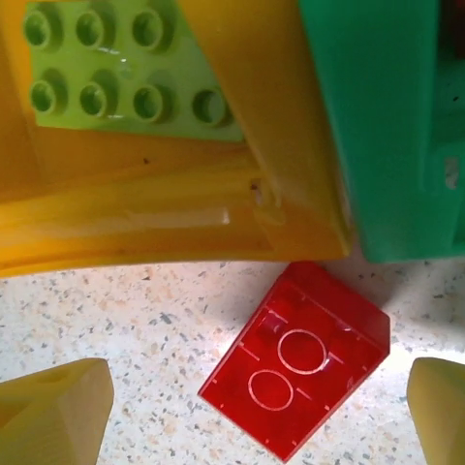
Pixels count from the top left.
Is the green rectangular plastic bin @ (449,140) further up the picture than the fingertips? yes
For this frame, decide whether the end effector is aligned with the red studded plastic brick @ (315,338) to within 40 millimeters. yes
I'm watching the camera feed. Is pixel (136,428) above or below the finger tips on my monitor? below
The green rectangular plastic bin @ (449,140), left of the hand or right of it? right
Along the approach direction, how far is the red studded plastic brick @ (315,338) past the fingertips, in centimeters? 0.7
